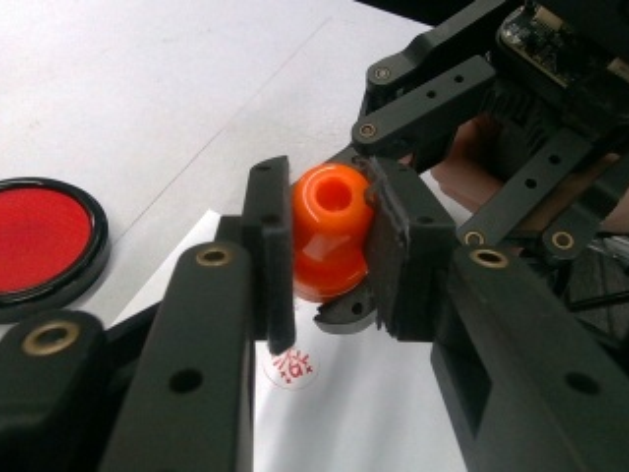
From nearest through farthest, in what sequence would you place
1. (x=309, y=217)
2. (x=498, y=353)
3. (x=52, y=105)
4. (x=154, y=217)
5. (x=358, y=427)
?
(x=498, y=353), (x=309, y=217), (x=358, y=427), (x=154, y=217), (x=52, y=105)

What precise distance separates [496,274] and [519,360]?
0.020 m

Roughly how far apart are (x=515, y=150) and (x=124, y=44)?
0.899 ft

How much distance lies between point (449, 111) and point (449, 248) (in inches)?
2.83

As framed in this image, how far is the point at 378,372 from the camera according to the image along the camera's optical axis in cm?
18.0

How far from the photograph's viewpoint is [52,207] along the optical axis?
7.18 inches

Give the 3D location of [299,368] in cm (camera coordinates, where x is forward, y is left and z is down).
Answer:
(17.3, 0.6, 5.4)

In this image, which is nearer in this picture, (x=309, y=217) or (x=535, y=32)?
(x=309, y=217)

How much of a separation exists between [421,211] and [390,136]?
2.11 inches

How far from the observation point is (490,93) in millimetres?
139

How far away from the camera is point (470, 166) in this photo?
177mm

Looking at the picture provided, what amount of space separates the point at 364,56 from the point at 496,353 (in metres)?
0.348

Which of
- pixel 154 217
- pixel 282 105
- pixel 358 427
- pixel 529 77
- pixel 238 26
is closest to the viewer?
pixel 529 77

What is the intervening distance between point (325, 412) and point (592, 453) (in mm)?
131

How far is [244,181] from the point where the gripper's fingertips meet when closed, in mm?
137

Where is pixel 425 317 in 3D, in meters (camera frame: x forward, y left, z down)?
(0.088, -0.023, 0.017)

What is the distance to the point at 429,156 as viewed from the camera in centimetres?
16.6

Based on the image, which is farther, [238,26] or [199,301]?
[238,26]

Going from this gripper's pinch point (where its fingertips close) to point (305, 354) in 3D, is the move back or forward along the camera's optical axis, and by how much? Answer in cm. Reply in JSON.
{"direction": "forward", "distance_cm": 7.0}

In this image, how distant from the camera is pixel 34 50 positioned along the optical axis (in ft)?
0.897

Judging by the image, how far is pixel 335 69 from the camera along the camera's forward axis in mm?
339

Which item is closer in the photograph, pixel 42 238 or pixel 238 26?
pixel 42 238

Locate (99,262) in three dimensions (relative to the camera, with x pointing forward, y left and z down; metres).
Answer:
(0.175, 0.090, 0.011)

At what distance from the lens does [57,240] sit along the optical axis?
17.3cm

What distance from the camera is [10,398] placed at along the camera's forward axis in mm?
48

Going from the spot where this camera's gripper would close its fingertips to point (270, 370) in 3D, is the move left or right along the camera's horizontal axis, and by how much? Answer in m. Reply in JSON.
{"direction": "left", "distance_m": 0.019}

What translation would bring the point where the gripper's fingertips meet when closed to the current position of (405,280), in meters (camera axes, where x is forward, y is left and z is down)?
(-0.023, -0.017, 0.013)
